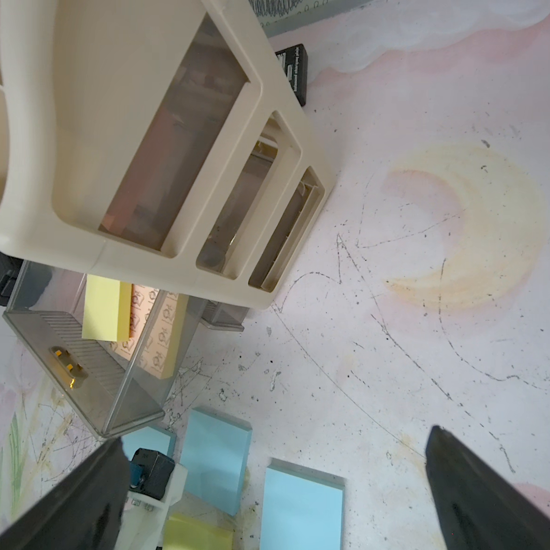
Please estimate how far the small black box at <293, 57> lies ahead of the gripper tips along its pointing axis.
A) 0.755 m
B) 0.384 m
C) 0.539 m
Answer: B)
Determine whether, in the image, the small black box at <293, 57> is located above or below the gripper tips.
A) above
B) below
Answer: A)
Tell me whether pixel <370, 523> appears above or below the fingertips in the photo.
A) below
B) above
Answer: A)
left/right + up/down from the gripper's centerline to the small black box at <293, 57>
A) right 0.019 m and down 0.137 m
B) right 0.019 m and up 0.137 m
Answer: B)
